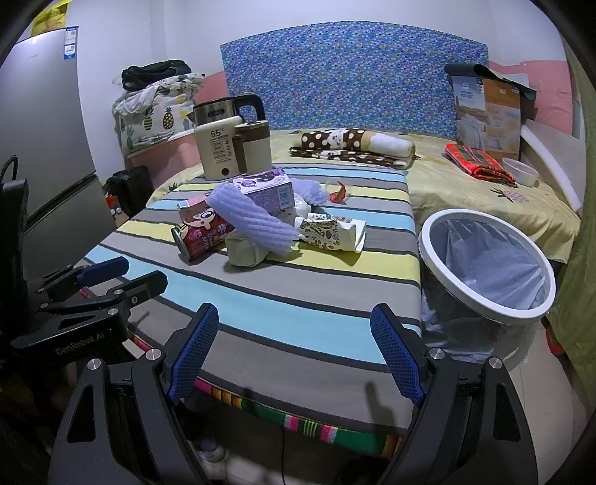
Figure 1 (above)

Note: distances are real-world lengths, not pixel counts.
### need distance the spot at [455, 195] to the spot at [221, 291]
26.8 inches

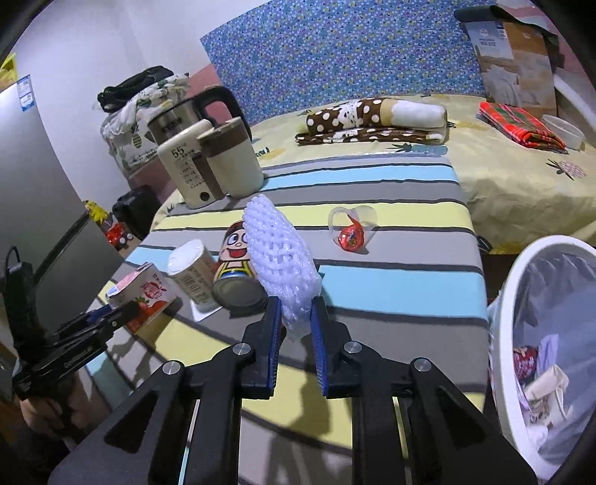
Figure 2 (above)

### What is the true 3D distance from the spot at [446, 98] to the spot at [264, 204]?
50.7 inches

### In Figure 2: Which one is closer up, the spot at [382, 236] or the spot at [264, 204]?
The spot at [264, 204]

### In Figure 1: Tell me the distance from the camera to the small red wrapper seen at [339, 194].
14.7 inches

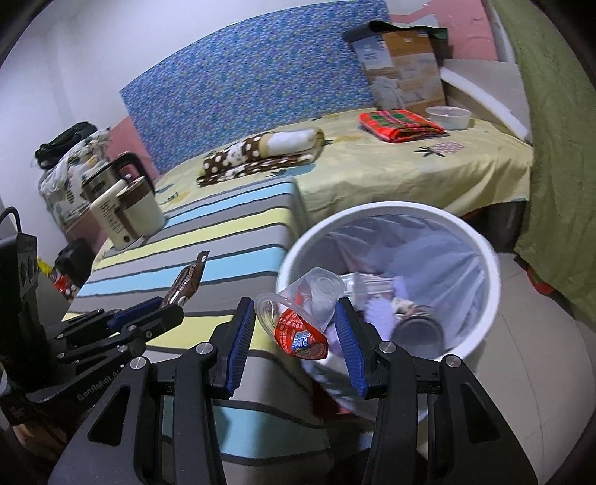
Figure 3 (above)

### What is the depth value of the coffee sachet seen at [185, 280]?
7.2 inches

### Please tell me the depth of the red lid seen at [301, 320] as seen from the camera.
4.7 inches

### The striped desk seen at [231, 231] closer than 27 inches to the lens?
Yep

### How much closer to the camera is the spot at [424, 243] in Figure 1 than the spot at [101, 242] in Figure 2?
16.7 inches

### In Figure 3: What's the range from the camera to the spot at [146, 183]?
18.3 inches

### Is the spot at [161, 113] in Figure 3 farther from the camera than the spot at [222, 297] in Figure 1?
Yep

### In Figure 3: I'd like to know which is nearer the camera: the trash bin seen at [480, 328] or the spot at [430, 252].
The trash bin seen at [480, 328]

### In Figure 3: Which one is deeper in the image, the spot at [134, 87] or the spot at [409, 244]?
The spot at [134, 87]

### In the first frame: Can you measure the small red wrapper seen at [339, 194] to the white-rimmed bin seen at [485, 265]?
12.2 inches

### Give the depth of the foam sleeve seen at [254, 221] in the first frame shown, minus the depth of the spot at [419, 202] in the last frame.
-12.0 inches

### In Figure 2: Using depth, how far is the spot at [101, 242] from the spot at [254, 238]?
35.4 inches

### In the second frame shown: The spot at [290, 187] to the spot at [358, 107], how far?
17.6 inches

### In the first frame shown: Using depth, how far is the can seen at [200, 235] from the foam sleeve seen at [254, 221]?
3.3 inches

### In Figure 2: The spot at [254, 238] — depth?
6.2 inches

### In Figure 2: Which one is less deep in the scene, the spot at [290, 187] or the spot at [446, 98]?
The spot at [290, 187]

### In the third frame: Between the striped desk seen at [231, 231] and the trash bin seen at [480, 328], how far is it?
14.4 inches

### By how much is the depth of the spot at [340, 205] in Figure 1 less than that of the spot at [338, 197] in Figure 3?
8.2 inches

